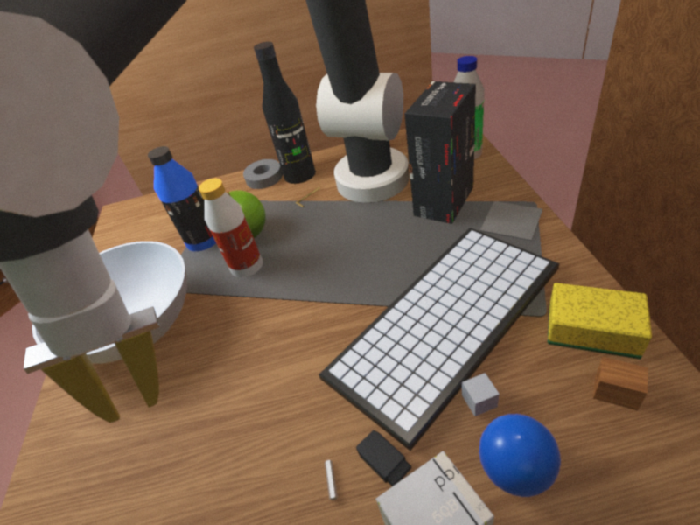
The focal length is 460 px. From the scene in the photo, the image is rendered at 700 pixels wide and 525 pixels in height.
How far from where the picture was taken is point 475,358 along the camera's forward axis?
49.6 centimetres

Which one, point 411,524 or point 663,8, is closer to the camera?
point 411,524

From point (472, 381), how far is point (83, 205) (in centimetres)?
37.5

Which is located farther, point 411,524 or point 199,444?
point 199,444

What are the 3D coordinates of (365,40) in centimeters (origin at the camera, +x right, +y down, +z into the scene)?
(2.0, -28.6, 59.2)

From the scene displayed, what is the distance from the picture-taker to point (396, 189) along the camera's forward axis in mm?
741

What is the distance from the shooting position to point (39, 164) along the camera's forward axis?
9.04 inches

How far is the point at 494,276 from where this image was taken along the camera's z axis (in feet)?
1.873

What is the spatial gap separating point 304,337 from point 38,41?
0.418 metres

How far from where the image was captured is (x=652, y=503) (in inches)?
15.26

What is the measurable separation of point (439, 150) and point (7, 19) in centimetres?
48.1

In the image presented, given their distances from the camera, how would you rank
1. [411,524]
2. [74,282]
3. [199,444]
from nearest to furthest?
1. [74,282]
2. [411,524]
3. [199,444]

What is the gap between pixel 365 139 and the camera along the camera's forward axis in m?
0.694

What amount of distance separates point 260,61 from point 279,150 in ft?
0.474

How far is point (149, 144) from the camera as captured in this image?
1057mm

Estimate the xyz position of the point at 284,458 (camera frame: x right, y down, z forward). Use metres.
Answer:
(-0.066, 0.199, 0.469)

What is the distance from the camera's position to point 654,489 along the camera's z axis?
0.395 metres

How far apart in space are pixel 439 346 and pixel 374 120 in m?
0.331

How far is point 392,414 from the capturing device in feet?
1.518

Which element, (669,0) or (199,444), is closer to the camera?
(199,444)

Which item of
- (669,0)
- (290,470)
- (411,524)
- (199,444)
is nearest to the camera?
(411,524)

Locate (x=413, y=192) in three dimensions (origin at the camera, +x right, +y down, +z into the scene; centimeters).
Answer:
(9.3, -10.3, 67.3)

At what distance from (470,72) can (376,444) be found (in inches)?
21.81
